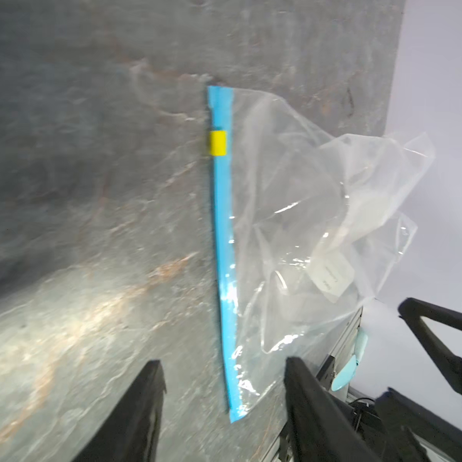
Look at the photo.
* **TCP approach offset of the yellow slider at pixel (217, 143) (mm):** 103
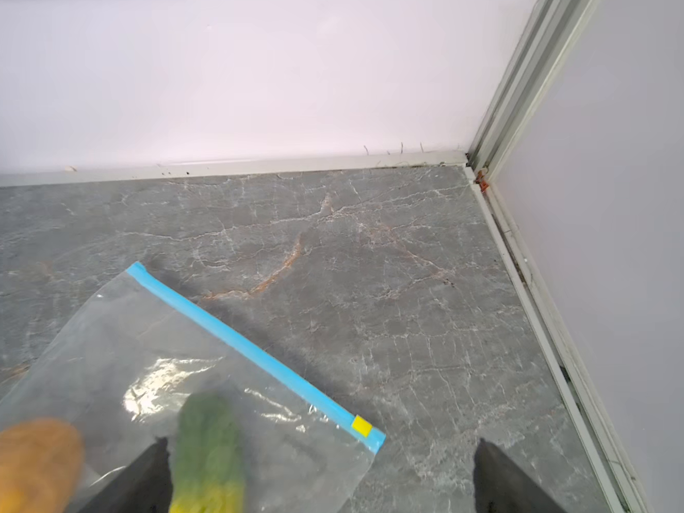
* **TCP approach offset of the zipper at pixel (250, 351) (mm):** 180
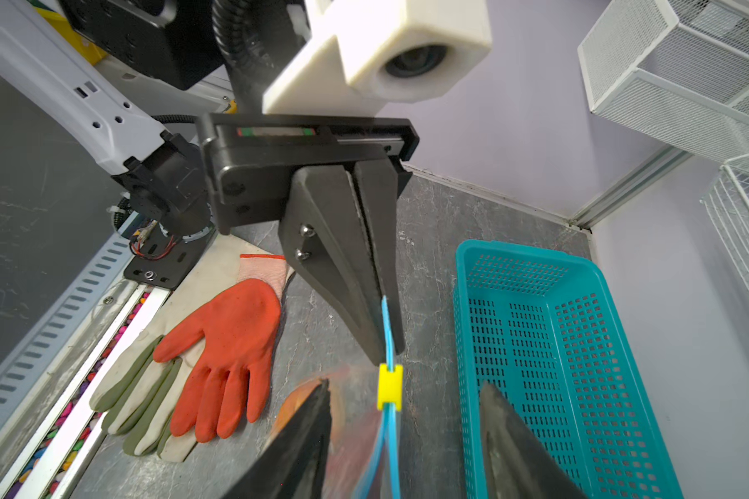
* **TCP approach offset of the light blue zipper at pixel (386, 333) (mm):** 22
